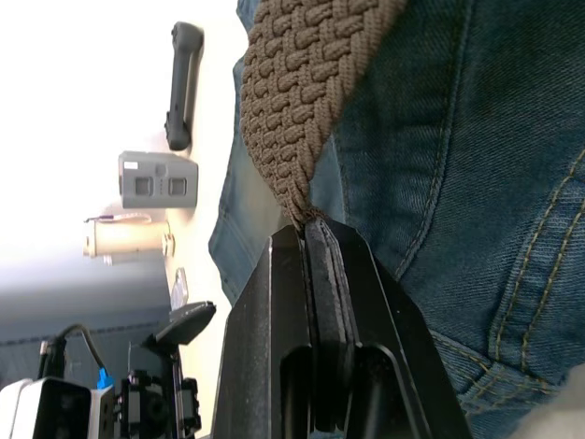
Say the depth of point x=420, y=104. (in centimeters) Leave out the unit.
12.3
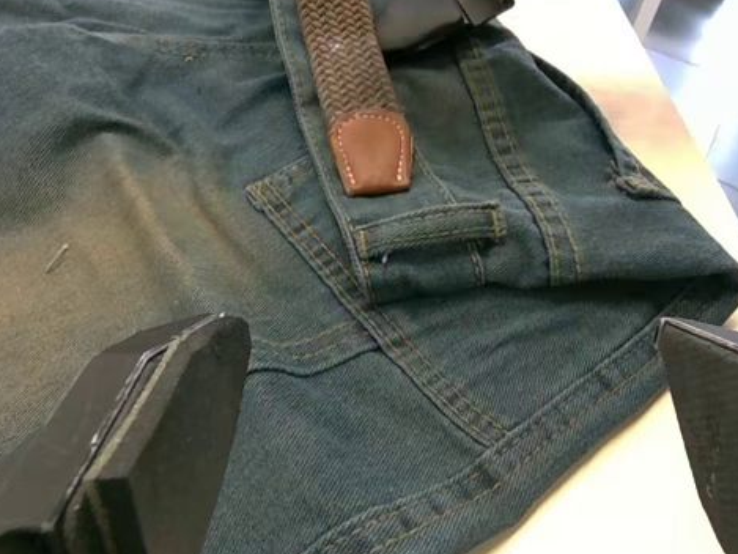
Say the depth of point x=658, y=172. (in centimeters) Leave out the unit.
26.4
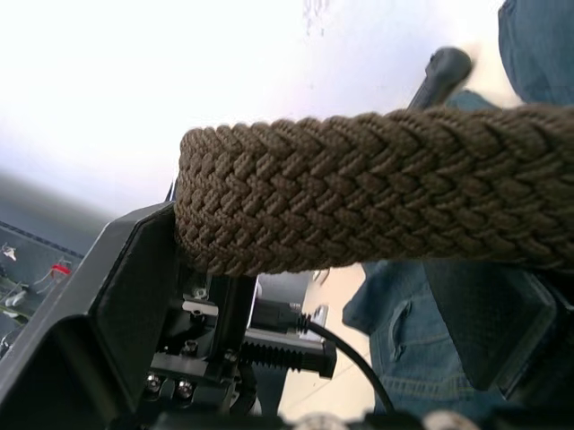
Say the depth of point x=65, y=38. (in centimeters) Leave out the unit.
65.5
